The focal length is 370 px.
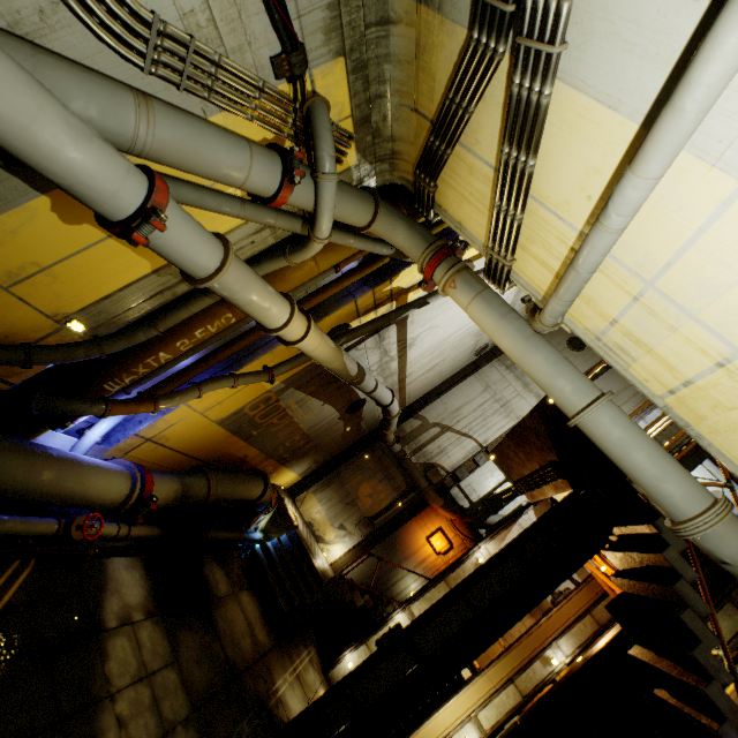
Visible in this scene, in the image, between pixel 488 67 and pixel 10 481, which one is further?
pixel 10 481

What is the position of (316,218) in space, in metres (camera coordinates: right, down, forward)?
(-0.65, -1.87, 4.60)

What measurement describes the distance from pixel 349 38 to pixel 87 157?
318 centimetres

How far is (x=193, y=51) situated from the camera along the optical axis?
10.9 feet

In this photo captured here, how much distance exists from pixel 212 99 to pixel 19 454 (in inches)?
184

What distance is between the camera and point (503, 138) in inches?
144

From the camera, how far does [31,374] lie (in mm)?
4910

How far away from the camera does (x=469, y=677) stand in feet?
36.3

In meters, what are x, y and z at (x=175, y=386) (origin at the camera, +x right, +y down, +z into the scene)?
(-3.56, 0.33, 6.80)

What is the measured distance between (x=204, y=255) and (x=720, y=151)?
4.15m

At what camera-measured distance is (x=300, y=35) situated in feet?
12.4

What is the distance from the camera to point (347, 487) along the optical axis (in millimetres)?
15609

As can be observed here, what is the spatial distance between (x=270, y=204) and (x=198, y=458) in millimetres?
7204

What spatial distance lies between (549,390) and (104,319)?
5.89 metres

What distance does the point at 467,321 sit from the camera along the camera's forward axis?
12.9m

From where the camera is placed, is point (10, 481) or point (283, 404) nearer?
point (10, 481)

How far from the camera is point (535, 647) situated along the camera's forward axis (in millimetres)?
10688

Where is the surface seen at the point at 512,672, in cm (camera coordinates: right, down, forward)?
(403, 854, 1037)

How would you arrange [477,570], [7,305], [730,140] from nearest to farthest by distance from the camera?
[730,140] < [7,305] < [477,570]

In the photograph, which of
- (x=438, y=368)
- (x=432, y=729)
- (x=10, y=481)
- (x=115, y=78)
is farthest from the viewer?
(x=438, y=368)

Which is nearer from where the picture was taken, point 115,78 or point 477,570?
point 115,78

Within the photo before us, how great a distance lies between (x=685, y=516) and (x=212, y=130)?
609cm

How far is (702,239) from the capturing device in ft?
9.18
